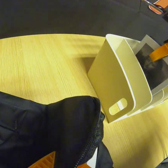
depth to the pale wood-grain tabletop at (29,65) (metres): 0.423
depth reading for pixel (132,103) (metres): 0.292
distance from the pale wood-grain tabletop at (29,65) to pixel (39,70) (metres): 0.047
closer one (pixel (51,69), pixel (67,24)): pixel (51,69)
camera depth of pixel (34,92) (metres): 0.361
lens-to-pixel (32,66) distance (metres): 0.423
